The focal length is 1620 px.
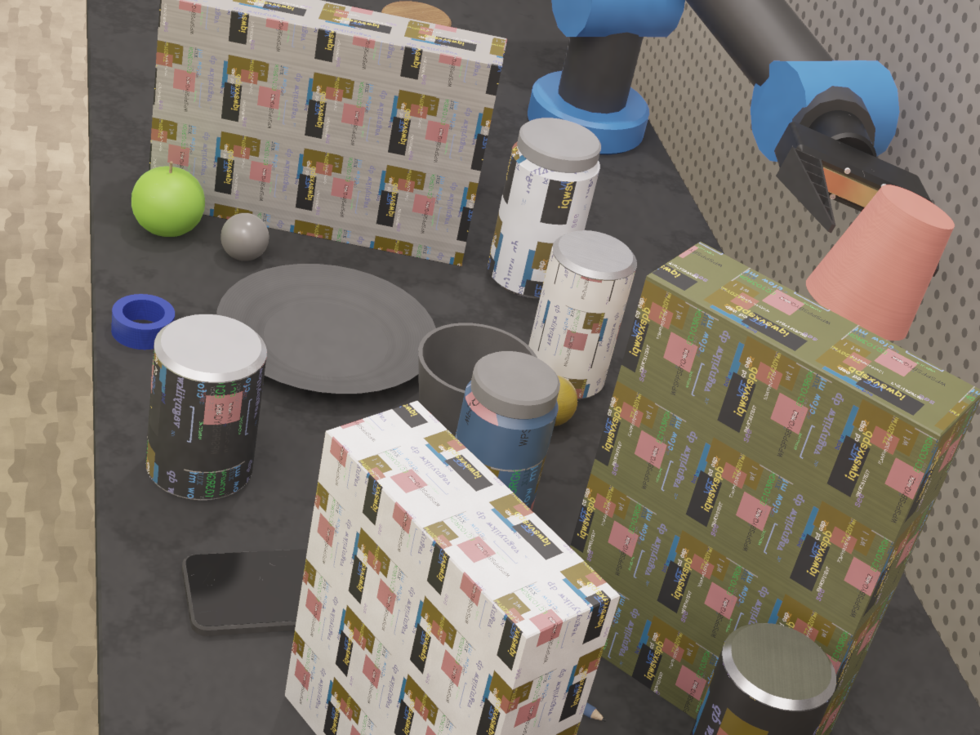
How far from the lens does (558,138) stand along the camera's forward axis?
1.33 m

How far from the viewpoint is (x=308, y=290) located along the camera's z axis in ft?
4.35

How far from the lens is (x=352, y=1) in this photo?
5.966 ft

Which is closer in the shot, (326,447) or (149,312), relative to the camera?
(326,447)

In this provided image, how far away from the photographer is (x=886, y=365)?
0.89 m

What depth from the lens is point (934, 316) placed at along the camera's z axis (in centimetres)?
148.4

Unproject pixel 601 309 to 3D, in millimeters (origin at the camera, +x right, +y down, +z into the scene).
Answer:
(84, -44, 1230)

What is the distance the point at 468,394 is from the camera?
1.05 meters

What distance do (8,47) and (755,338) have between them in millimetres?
2337

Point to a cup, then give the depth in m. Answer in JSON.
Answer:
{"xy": [884, 262], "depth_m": 1.187}

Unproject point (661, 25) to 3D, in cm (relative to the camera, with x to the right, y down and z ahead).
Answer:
(16.6, -33.2, 157.7)

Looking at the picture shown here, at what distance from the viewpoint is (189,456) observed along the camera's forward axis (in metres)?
1.09

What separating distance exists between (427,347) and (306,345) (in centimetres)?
13.5

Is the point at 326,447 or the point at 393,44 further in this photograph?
the point at 393,44

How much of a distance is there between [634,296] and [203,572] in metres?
0.53

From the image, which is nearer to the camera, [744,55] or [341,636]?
[341,636]

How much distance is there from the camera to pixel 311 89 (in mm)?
1328

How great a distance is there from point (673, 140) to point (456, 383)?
38.57 inches
